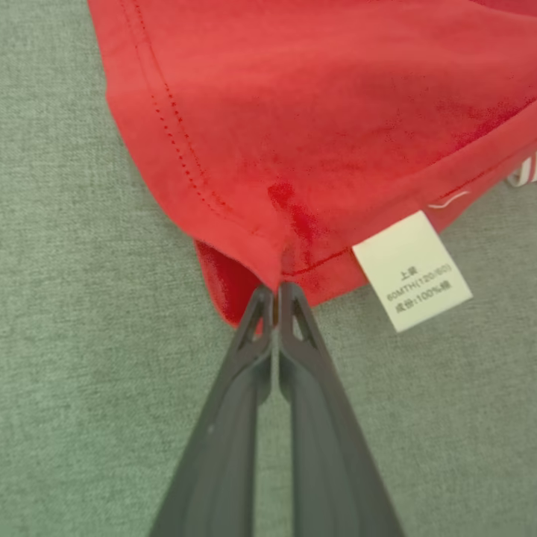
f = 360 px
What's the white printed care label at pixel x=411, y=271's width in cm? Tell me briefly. Something like 2.6 centimetres.
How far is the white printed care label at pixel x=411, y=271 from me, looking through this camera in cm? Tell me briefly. Looks like 11.7 centimetres.
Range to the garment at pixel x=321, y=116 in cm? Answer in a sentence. The depth is 12.4 centimetres.
